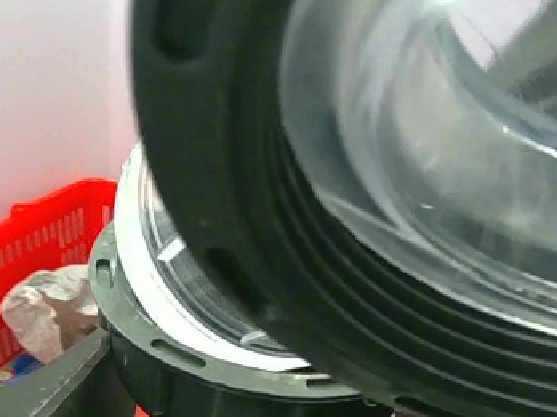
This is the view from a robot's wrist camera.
Input: Estimate how far from the lens pixel (210, 301) is.
A: 6.9 centimeters B: 10.6 centimeters
Output: B
Input: How far back from the lens is pixel (68, 281)?
A: 74.3 centimeters B: 37.0 centimeters
Output: A
Input: What depth would a depth sensor at the camera report for pixel (280, 387)?
A: 10.0 centimeters B: 20.1 centimeters C: 40.5 centimeters
Output: A
